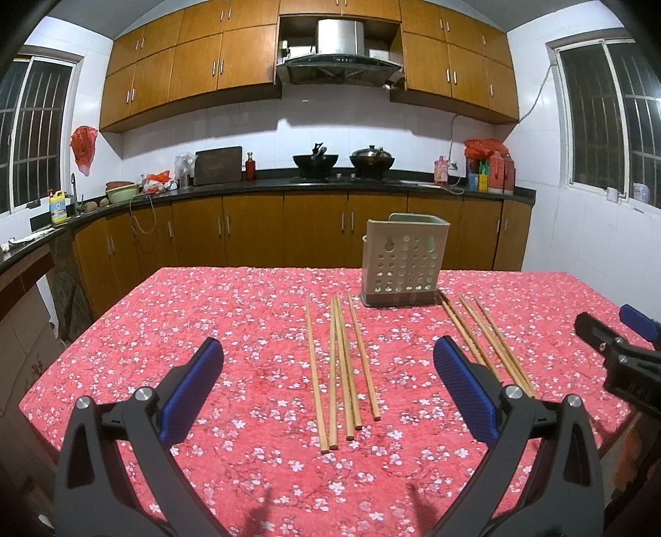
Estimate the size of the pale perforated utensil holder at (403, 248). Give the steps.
True size ≈ 15.6 cm
Edge pixels: (404, 305), (406, 213)
Size in pixels = √((406 - 404)² + (305 - 213)²) = 92 px
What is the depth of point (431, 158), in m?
1.904
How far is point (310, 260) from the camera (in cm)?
157.8
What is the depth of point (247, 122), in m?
1.713
